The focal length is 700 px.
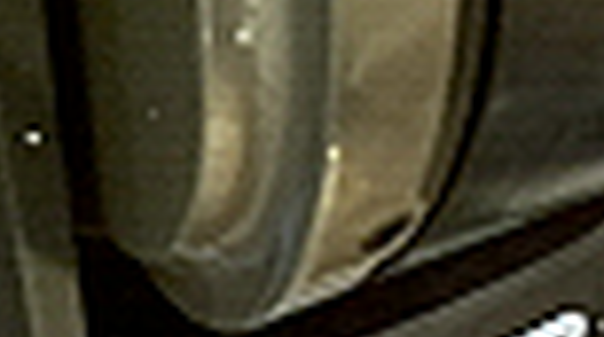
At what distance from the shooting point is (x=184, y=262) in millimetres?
116

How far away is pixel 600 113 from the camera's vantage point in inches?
3.99

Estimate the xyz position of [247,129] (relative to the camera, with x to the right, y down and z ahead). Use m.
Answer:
(-0.006, -0.004, 0.080)

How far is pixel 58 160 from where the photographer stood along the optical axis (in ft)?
0.395

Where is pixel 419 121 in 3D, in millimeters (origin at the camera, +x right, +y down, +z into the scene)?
(13, -5, 81)

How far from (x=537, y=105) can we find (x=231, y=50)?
0.041m

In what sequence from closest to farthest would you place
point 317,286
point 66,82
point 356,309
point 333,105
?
point 333,105 < point 317,286 < point 66,82 < point 356,309

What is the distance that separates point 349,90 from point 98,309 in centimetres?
10.8

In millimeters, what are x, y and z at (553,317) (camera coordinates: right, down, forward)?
(100, 60, 280)

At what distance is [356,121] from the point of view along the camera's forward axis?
0.076 m

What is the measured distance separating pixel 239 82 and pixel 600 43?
0.160 feet

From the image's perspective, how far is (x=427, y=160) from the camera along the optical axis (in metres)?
0.086

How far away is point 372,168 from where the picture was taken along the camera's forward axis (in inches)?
3.19

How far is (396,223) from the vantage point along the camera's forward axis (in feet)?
0.301

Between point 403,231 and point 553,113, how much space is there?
0.025 meters

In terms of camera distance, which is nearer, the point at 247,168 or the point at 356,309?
the point at 247,168

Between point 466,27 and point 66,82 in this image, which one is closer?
point 466,27

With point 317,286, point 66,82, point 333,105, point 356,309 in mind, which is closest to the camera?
point 333,105

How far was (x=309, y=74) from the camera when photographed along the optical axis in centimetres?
7.4

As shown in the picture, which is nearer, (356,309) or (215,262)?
(215,262)

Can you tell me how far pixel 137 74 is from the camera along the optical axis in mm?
97

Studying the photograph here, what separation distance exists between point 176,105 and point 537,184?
56 millimetres
